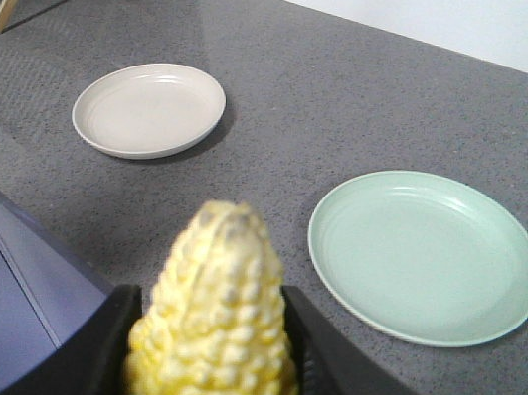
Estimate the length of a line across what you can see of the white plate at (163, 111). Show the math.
True size ≈ 19.3 cm
Edges: (73, 111), (222, 111)
Size in pixels = 222 - 73 = 149 px
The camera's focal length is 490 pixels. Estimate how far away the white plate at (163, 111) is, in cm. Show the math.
Distance = focal length · true size / size in pixels = 490 · 19.3 / 149 = 63.5 cm
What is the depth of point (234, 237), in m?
0.089
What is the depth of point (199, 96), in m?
0.665
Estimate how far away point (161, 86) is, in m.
0.693
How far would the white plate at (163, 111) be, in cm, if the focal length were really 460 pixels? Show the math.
Distance = focal length · true size / size in pixels = 460 · 19.3 / 149 = 59.6 cm
